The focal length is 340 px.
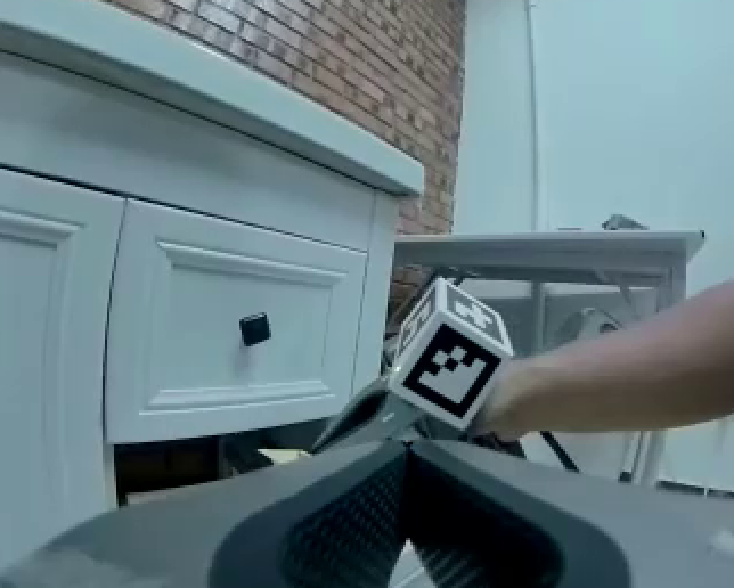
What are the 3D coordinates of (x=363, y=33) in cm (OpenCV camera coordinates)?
(-2.2, -87.8, 97.3)

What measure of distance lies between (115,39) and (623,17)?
164.2 centimetres

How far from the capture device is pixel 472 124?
1.336 meters

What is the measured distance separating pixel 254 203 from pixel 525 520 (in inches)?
13.97

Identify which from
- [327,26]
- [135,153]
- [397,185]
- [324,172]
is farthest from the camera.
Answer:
[327,26]

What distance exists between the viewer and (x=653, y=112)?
859mm

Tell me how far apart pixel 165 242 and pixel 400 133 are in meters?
1.038

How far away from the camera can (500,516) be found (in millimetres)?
67

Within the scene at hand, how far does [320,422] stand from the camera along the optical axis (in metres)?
0.497

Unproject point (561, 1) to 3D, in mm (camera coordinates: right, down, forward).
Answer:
(837, -1263, 1050)

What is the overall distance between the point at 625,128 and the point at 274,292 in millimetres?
1269

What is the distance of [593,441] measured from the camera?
596mm

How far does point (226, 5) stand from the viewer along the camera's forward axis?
674mm

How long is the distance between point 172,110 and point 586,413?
0.438 metres

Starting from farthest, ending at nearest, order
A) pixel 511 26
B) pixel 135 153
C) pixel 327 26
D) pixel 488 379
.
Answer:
pixel 511 26 → pixel 327 26 → pixel 135 153 → pixel 488 379

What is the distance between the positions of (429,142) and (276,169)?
3.453 feet

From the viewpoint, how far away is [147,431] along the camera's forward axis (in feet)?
0.953

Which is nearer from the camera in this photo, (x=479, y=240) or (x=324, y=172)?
(x=324, y=172)

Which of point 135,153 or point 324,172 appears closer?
point 135,153

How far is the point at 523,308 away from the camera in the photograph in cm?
112.0

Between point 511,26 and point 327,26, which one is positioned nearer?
point 327,26

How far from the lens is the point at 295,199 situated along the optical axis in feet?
1.251

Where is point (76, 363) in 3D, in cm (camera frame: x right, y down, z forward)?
(-24.7, 6.4, 24.7)
